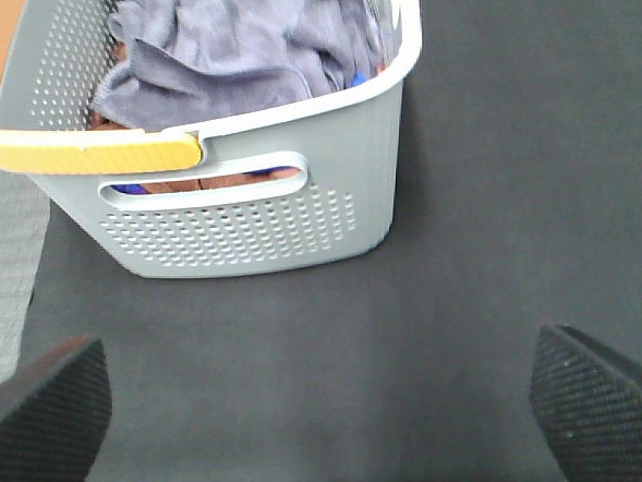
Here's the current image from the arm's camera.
(1) Find the distance between the orange-yellow handle at pixel (81, 153) and the camera. Answer in m. Tell me briefly.
Solution: Looks like 0.274 metres.
(2) To get my fingers lined up with the grey perforated basket at pixel (244, 223), which way and how far do I move sideways? Answer in m. Tell me briefly.
Solution: About 0.045 metres to the left.
(3) Is the robot's tool lined up with the towel at pixel (233, 45), allowing 0.04 metres of error? Return a boolean.
Solution: false
(4) Robot, how far forward along the gripper's axis is the grey perforated basket at pixel (244, 223) from your fingertips? Answer in m. Answer in a sentence.
Solution: It's 0.234 metres.
(5) How should I move, left or right, to get my gripper in line with the orange-yellow handle at pixel (81, 153)? Tell me briefly.
Solution: Left, that's it.
(6) How far does the hand have to reach forward to get level with the towel at pixel (233, 45)? Answer in m. Tell me briefly.
Solution: Still 0.409 metres.
